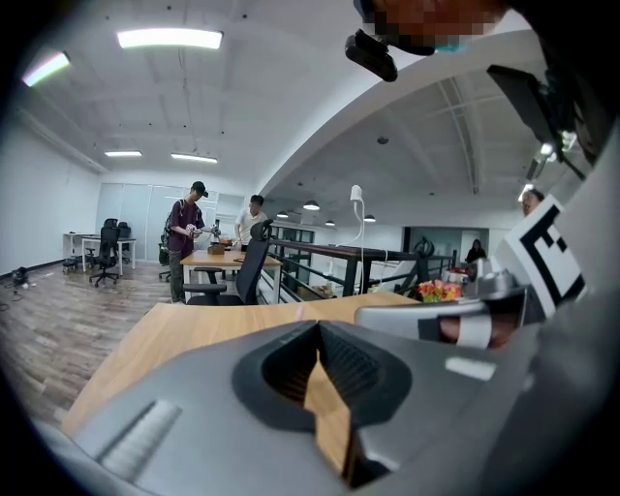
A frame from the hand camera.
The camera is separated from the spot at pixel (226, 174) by 396.3 cm.
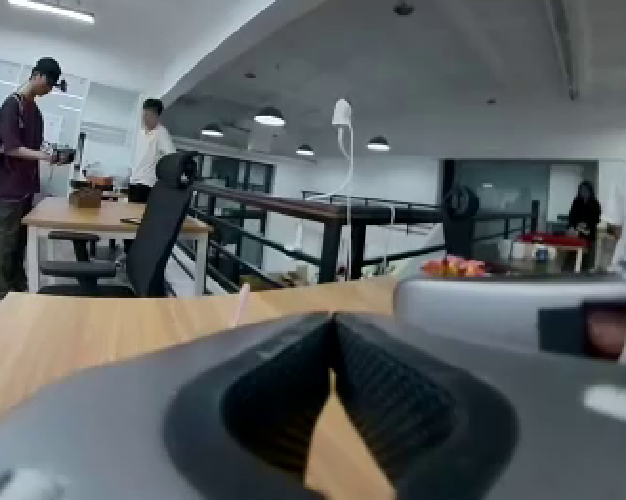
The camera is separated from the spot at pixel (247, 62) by 416.7 cm.
